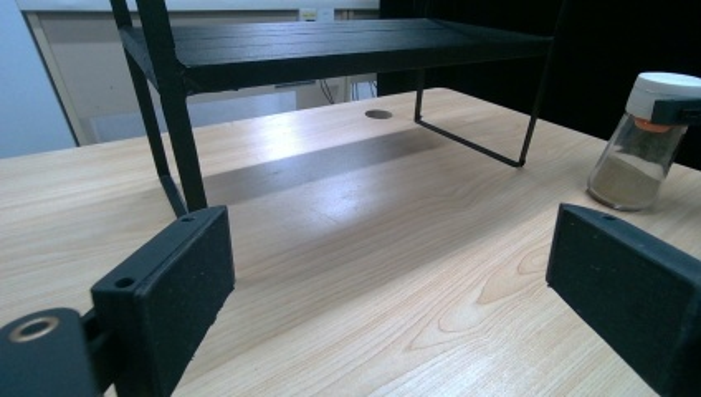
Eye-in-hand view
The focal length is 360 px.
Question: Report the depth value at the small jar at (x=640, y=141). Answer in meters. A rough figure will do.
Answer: The camera is 0.34 meters from the small jar at (x=640, y=141).

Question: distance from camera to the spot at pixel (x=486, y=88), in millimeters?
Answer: 1116 millimeters or so.

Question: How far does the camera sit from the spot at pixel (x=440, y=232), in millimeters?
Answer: 333 millimeters or so.

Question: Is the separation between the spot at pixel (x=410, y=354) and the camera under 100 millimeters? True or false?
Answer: False.

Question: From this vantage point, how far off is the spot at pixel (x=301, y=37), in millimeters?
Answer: About 305 millimeters from the camera.

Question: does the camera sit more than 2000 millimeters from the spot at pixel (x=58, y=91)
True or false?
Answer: False.

